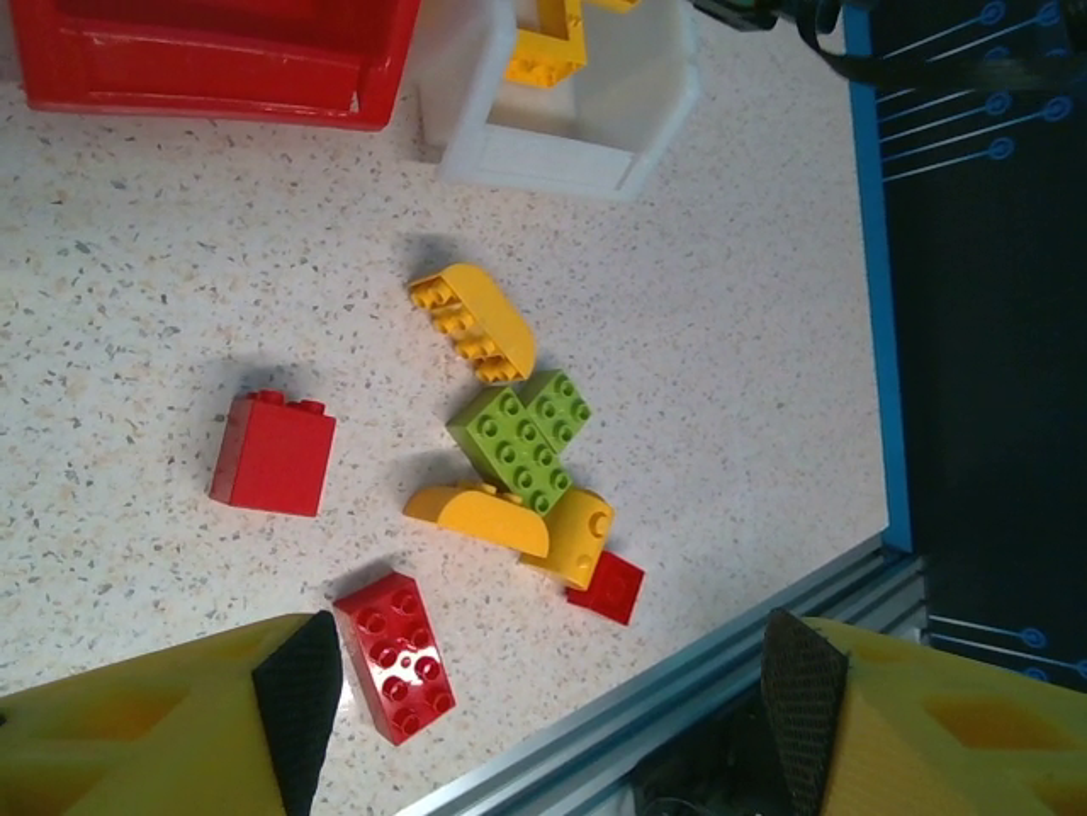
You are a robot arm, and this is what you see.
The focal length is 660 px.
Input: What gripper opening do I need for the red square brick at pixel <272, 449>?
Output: Maybe 0.041 m.
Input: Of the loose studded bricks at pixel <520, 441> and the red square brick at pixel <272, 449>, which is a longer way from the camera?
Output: The farther one is the loose studded bricks.
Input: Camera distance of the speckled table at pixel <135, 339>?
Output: Estimated at 0.237 m.
